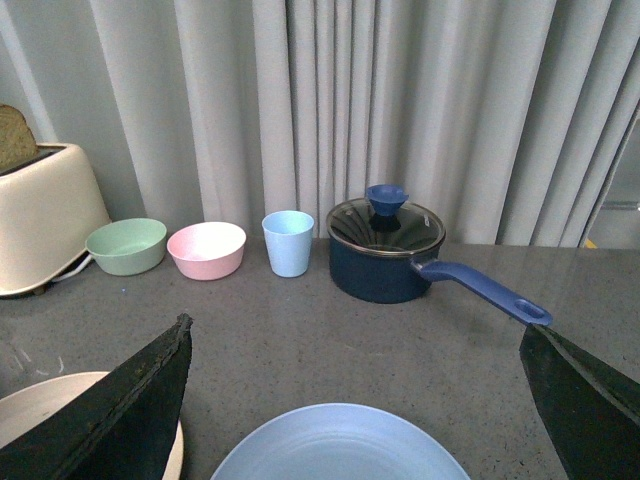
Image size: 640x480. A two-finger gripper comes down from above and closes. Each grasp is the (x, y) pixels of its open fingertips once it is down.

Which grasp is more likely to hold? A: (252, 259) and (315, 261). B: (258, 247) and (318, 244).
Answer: B

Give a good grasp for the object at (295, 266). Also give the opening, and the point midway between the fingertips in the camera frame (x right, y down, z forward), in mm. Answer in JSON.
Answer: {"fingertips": [[257, 249], [318, 248]], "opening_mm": 90, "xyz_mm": [-48, 7, 589]}

